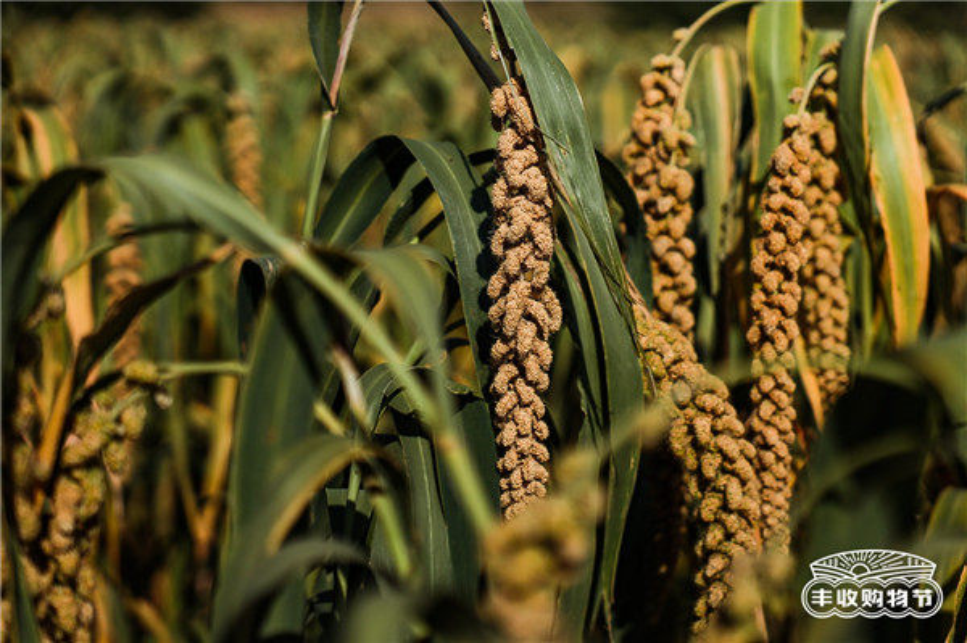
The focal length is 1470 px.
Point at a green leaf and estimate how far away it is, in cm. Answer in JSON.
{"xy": [608, 400], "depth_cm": 71.1}
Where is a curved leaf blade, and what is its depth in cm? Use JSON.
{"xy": [900, 195], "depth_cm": 88.4}
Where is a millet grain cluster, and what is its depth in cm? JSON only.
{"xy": [519, 300], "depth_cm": 67.3}
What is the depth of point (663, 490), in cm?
81.6
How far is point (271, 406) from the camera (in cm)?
61.9
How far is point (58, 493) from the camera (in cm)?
74.4
